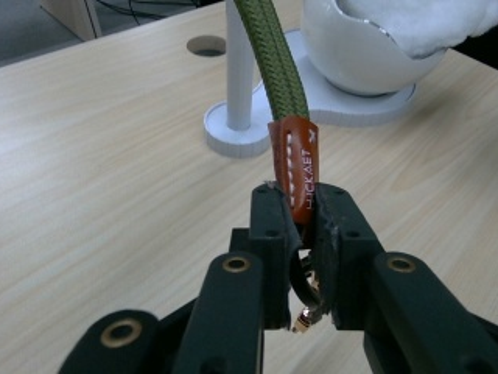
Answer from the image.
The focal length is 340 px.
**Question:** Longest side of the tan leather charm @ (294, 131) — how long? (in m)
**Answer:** Probably 0.029 metres.

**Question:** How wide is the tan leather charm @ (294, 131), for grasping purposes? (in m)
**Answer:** About 0.011 metres.

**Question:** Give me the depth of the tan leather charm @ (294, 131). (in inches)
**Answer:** Approximately 3.6 inches.

